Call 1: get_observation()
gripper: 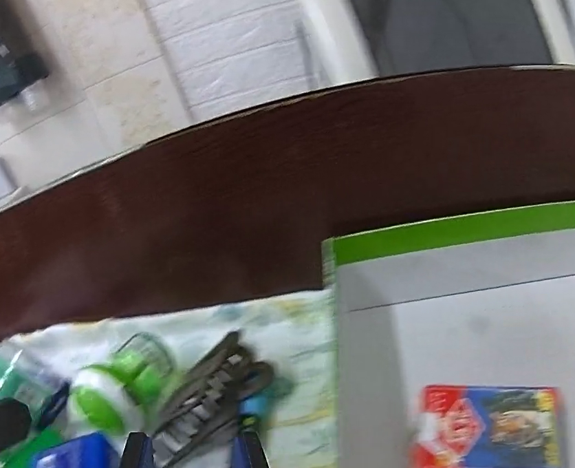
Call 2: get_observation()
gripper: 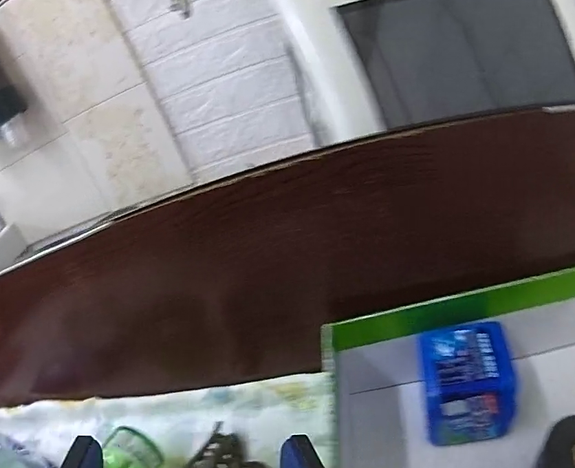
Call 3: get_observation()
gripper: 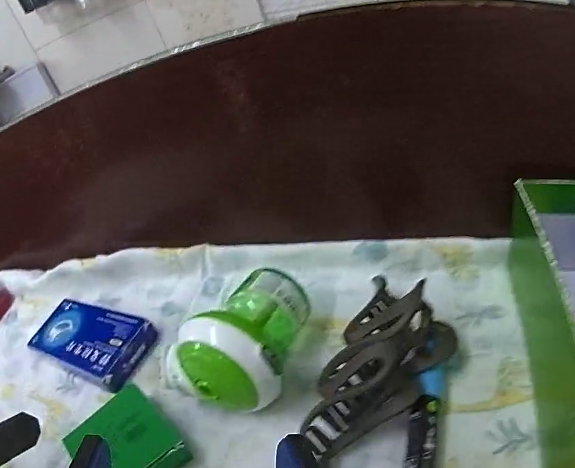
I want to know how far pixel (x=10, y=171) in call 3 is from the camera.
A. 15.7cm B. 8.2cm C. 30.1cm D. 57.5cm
C. 30.1cm

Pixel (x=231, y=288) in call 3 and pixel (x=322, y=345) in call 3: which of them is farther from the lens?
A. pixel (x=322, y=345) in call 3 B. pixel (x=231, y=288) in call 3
B. pixel (x=231, y=288) in call 3

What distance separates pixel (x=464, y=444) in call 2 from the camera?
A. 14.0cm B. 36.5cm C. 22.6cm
C. 22.6cm

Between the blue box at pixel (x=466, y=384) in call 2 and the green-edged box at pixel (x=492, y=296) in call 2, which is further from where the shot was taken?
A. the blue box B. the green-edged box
B. the green-edged box

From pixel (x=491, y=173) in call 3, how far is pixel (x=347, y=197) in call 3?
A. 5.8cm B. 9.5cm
B. 9.5cm

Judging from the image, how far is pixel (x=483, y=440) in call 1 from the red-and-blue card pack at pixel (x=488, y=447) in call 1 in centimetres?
0.5cm.

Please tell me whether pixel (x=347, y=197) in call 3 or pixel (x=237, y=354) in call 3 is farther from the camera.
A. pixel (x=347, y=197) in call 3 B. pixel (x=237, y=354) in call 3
A. pixel (x=347, y=197) in call 3

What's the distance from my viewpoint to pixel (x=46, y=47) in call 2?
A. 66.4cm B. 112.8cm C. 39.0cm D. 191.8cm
A. 66.4cm

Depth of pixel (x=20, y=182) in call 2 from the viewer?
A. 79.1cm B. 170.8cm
A. 79.1cm

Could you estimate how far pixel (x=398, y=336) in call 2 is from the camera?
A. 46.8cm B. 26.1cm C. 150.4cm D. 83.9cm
B. 26.1cm

